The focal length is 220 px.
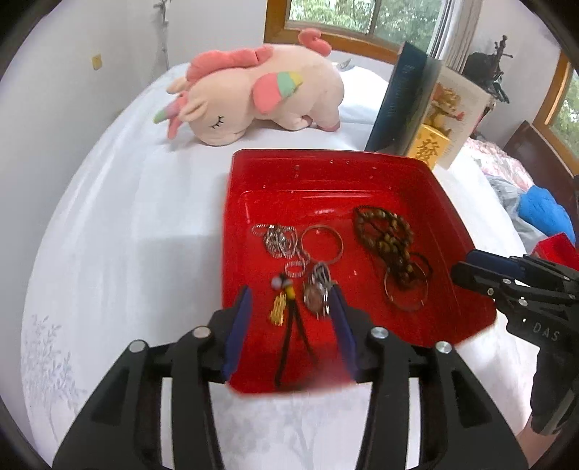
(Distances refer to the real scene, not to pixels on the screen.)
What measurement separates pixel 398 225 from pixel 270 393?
243 mm

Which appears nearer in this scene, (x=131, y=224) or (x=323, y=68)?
(x=131, y=224)

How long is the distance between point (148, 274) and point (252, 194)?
0.16 metres

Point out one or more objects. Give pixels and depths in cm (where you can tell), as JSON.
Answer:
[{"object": "thin metal bangle", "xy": [322, 244]}, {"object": "red tray", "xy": [449, 217], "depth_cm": 21.5}, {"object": "tangled silver chain", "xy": [277, 239]}, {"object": "small gold tassel", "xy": [279, 307], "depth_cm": 19.8}]

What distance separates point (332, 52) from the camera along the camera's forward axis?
122.3 centimetres

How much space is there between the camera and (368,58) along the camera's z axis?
1.27 meters

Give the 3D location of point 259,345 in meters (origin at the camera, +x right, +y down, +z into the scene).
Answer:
(-0.028, 0.096, 0.180)

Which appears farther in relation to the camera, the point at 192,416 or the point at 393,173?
the point at 393,173

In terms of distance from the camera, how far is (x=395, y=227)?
260 mm

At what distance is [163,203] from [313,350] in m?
0.25

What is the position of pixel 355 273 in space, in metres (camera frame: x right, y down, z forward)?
(0.069, 0.038, 0.229)

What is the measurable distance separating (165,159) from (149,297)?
0.749ft

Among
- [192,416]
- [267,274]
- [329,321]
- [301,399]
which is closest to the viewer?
[192,416]

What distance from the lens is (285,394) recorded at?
109mm

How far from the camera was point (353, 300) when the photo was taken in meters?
0.21

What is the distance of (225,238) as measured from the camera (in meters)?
0.16

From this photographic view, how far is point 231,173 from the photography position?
201 mm

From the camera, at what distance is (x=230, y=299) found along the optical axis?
14.9 cm
